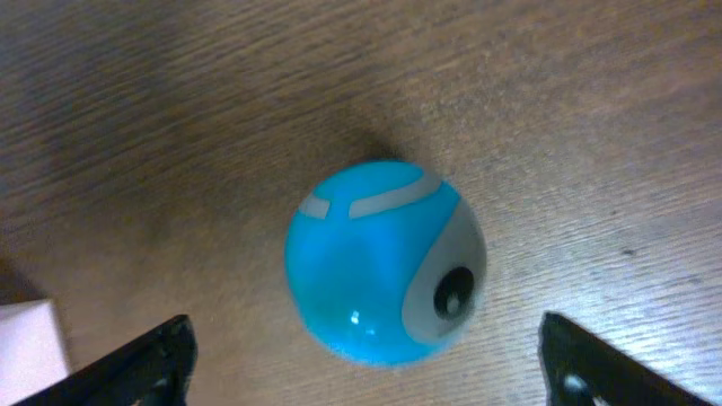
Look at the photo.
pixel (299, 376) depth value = 15.1 centimeters
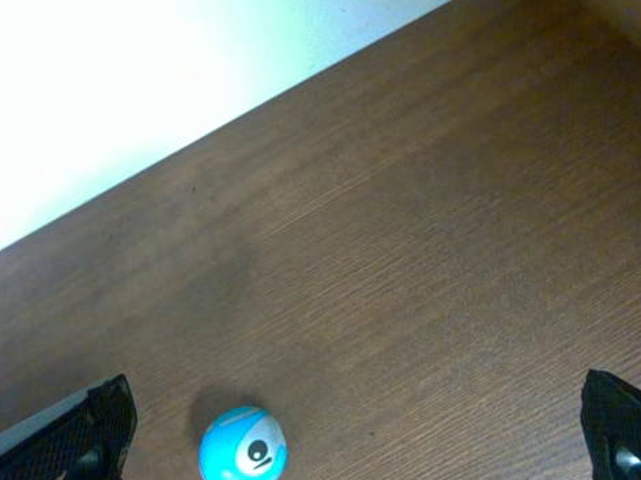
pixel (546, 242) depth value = 34.9 centimeters
